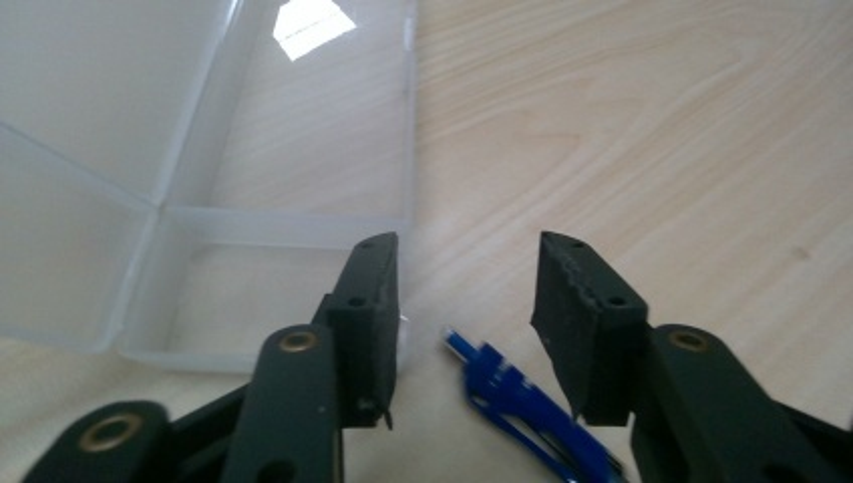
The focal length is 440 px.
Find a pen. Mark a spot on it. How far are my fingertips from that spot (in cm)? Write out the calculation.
Where the fingertips would meet: pixel (463, 270), depth ≈ 11.4 cm
Pen: pixel (514, 397), depth ≈ 12.2 cm
Ahead = object depth - fingertip depth = 12.2 - 11.4 = 0.8 cm
Right of the fingertips ≈ 1.5 cm
Down from the fingertips ≈ 3.6 cm
Distance = sqrt(ahead^2 + right^2 + down^2) = sqrt(0.8^2 + 1.5^2 + 3.6^2) = 4.0 cm
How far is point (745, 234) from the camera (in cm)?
16.5
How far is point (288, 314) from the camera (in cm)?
13.3
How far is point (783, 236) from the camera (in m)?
0.166
